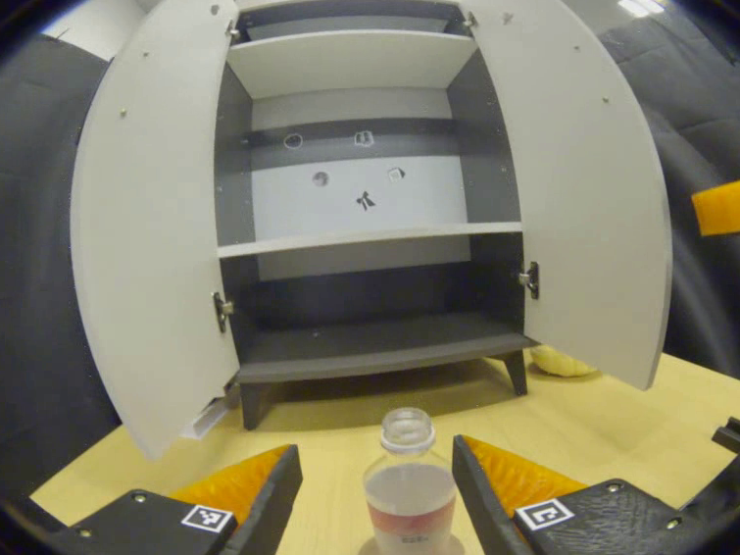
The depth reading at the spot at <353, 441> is 43.7 cm.
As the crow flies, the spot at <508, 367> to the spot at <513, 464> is 45.8 cm.
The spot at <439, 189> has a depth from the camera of 74.0 cm.
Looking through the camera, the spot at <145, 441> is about 20.4 cm away.
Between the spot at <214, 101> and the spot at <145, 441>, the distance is 59.2 cm.
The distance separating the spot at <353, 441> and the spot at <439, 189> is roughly 65.5 cm.
